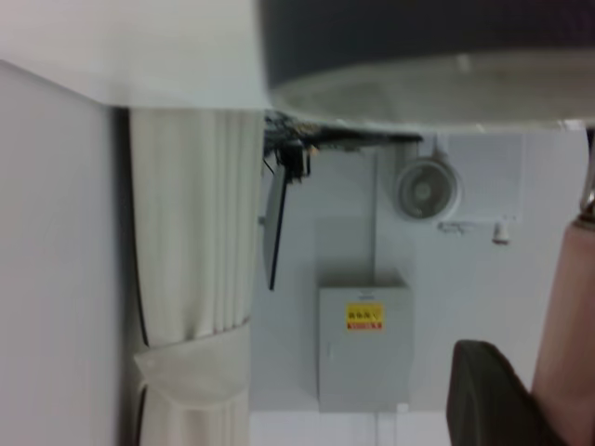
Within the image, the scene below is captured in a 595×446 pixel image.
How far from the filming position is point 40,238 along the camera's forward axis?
57.5 centimetres

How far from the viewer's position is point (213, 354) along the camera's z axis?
835mm

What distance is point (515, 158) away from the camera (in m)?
2.99

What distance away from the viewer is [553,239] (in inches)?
128.59

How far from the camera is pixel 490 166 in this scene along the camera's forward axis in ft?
9.86

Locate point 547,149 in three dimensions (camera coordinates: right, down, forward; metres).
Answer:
(1.424, -0.441, 3.193)

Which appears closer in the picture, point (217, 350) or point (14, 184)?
point (14, 184)

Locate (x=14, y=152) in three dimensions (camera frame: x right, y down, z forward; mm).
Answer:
(-250, -68, 513)

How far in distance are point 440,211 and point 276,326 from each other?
4.560 feet

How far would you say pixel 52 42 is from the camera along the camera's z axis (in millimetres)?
428

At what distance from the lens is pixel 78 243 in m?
0.68

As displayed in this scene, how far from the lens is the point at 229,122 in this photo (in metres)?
0.81

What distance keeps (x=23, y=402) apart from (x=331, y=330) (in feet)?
10.10

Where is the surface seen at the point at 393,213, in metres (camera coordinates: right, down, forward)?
(0.606, -0.088, 3.387)

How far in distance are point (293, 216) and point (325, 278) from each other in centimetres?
43.3

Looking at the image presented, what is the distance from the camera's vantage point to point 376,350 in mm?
3544

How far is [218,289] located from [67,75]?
38.0 cm

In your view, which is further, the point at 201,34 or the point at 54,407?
the point at 54,407

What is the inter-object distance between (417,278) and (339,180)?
0.76 m

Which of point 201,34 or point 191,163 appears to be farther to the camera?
point 191,163

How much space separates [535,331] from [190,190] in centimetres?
311.0

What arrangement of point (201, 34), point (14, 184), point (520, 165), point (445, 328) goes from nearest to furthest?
1. point (201, 34)
2. point (14, 184)
3. point (520, 165)
4. point (445, 328)

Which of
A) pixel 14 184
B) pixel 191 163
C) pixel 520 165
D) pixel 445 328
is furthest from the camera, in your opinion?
pixel 445 328
